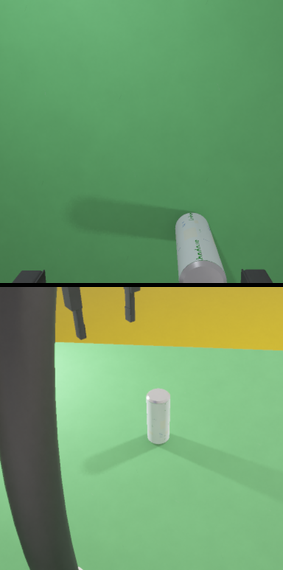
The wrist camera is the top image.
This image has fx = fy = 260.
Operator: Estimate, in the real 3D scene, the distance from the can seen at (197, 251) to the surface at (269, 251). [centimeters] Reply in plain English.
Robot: The vector from the can seen at (197, 251) to the surface at (269, 251) has a length of 18.5 centimeters.
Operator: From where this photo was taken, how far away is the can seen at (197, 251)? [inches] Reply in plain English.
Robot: The can seen at (197, 251) appears at a camera distance of 12.0 inches.
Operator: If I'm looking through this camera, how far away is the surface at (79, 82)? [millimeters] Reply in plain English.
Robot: The camera sees the surface at (79, 82) at a depth of 400 millimeters.
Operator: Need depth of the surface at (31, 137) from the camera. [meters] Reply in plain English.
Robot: The surface at (31, 137) has a depth from the camera of 0.420 meters.
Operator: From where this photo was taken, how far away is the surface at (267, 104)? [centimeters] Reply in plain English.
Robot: From the viewpoint of this photo, the surface at (267, 104) is 37.9 centimeters away.
